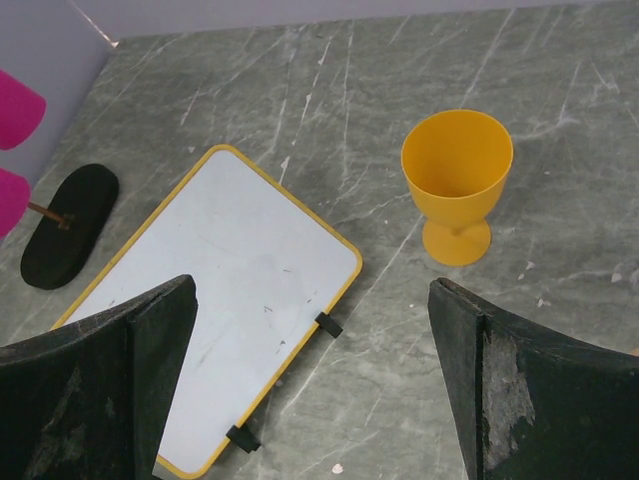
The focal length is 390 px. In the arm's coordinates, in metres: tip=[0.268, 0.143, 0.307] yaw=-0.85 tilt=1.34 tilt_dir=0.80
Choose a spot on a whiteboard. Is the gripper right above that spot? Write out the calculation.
Whiteboard: pixel (270, 267)
Going straight down, the gripper lands at: (411, 370)
Error right in the picture ≈ -0.134 m
Error up in the picture ≈ 0.102 m
Picture right, in the arm's axes = (cos(yaw), sin(yaw)) = (cos(-0.85), sin(-0.85)) = (0.660, -0.751)
Picture up, in the arm's axes = (-sin(yaw), cos(yaw)) = (0.751, 0.660)
Move = error right · picture right + error up · picture up = -0.134 · (0.660, -0.751) + 0.102 · (0.751, 0.660) = (-0.012, 0.168) m
Goal = tip + move = (0.268, 0.143) + (-0.012, 0.168) = (0.256, 0.311) m
Length of the move = √((-0.012)² + 0.168²) = 0.168 m
Lined up (within 0.02 m)? 0.168 ≥ 0.02, so no
